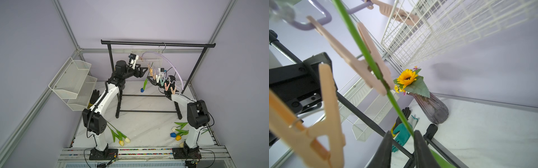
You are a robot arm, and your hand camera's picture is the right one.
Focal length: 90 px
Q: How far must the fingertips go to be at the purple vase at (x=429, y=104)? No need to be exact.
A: Around 34 cm to the purple vase at (x=429, y=104).
